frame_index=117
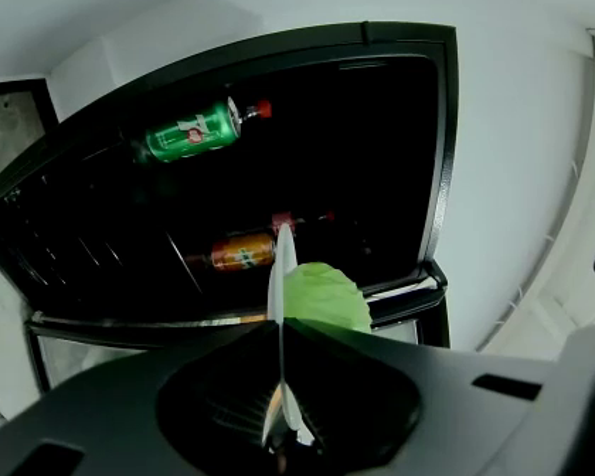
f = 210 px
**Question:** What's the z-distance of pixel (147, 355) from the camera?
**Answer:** 5.1 cm

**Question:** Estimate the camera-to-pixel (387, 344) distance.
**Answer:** 6.6 cm

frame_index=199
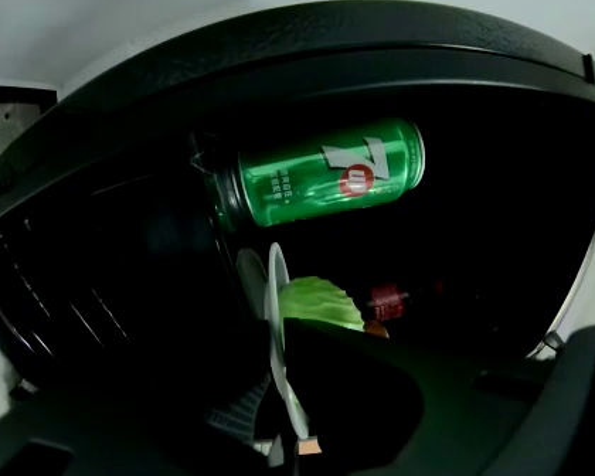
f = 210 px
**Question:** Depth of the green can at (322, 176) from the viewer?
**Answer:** 10.6 cm

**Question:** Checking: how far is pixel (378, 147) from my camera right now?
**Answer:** 10.5 cm

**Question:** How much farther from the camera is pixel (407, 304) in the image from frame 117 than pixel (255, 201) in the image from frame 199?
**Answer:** 21.1 cm

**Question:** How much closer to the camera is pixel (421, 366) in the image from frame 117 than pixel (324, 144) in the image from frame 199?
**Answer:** 5.0 cm

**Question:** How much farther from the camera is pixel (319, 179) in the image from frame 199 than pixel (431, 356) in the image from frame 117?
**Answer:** 5.0 cm

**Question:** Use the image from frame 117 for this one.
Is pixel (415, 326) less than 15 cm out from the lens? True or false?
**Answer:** false

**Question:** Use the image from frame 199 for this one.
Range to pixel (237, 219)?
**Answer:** 11.5 cm

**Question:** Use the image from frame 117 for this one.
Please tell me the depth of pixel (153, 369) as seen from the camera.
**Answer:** 4.5 cm

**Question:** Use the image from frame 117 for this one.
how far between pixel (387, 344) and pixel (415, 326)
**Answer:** 33.9 cm

